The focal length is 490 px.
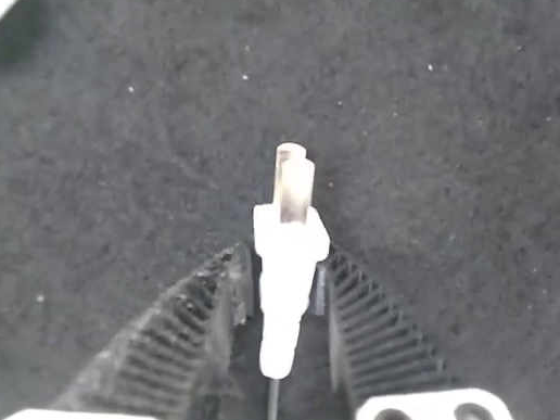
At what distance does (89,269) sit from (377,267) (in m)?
0.07

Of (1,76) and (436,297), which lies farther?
(436,297)

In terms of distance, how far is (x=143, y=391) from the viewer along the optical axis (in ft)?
0.27

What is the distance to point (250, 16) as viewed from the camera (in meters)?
0.10

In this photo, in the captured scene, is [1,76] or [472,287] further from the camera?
[472,287]

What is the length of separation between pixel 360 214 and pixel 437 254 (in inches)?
0.90

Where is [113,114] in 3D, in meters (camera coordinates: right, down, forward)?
(-0.036, -0.021, 0.107)

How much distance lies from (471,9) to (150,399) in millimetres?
104

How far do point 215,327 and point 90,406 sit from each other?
0.03 metres

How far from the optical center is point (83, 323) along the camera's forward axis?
116mm

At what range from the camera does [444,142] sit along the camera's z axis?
0.12 meters

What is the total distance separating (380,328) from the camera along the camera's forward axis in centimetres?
9.4

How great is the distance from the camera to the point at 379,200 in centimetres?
11.8

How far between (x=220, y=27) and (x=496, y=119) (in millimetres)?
68

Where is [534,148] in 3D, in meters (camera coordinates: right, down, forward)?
(0.063, -0.015, 0.120)

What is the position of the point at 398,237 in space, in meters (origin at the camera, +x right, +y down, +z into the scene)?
(0.029, 0.007, 0.120)

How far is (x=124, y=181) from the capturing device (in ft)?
0.36

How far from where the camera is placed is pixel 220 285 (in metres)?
0.10

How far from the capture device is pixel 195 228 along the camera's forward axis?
11.4cm

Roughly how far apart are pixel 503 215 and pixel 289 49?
0.220 feet
